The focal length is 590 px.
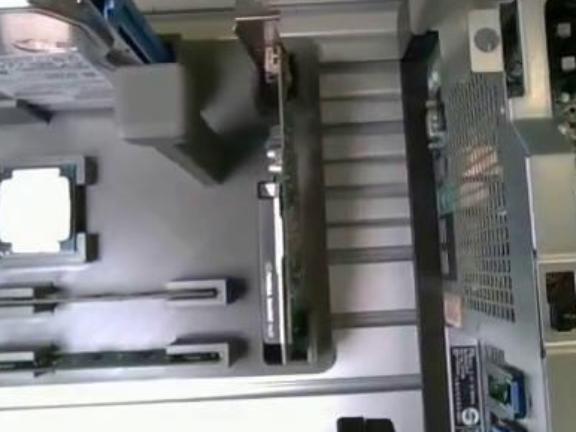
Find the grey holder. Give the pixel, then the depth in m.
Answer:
(142, 214), 0.365 m

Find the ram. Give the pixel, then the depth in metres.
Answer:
(97, 358), 0.351 metres

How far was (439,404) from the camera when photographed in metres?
0.339

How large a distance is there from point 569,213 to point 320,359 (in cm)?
20.1

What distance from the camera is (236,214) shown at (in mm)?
362

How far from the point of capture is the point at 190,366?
0.335 metres

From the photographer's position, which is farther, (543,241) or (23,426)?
(23,426)

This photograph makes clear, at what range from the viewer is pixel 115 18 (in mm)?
254

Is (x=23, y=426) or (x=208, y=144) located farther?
(x=23, y=426)

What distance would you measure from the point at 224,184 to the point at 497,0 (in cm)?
19.9

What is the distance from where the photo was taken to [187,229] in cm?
36.3

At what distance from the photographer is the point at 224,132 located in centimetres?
36.7

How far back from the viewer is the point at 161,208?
36.5cm

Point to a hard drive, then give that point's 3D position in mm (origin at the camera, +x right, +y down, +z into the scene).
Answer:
[8,27], at (-114, -77, 244)

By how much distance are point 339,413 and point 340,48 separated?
0.755 ft

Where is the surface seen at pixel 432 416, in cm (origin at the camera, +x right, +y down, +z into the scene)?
(8.4, 11.7, 33.9)

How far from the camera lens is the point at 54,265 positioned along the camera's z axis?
36.4cm

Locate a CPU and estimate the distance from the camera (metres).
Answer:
(41, 211), 0.355 metres

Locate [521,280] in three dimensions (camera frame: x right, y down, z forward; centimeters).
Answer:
(8.4, 2.3, 20.8)

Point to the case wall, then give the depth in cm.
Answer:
(484, 147), 24.5 cm

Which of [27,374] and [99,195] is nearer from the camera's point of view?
[27,374]

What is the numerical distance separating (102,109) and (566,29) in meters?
0.284

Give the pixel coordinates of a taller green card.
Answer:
(282, 223)
